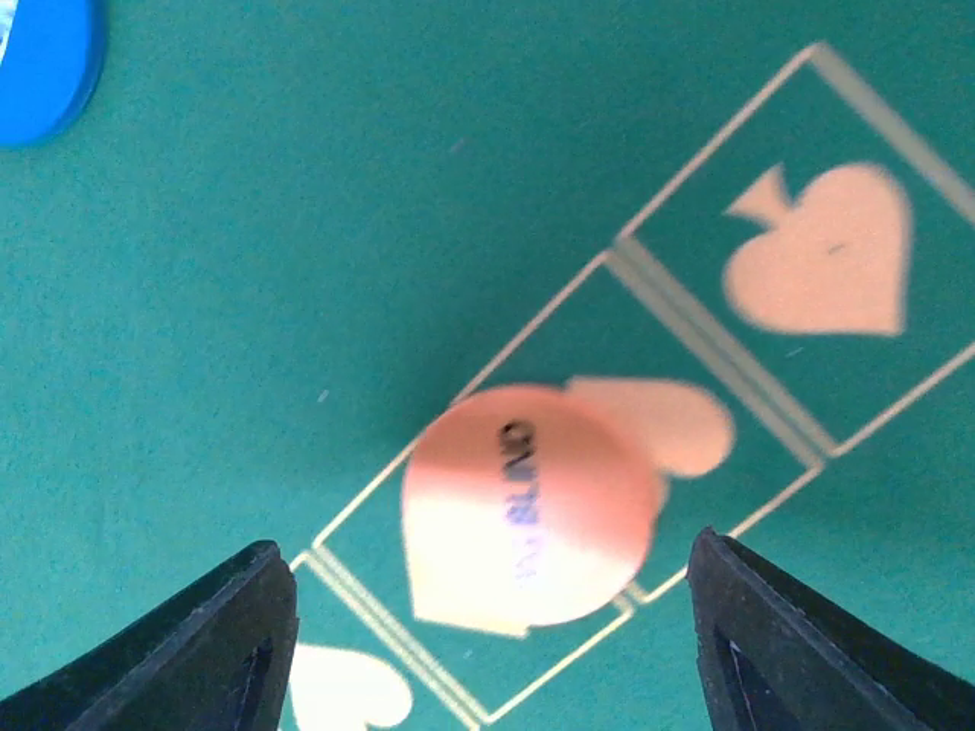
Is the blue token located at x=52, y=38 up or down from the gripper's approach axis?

up

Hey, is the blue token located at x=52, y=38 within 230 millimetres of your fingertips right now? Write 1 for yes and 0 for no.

1

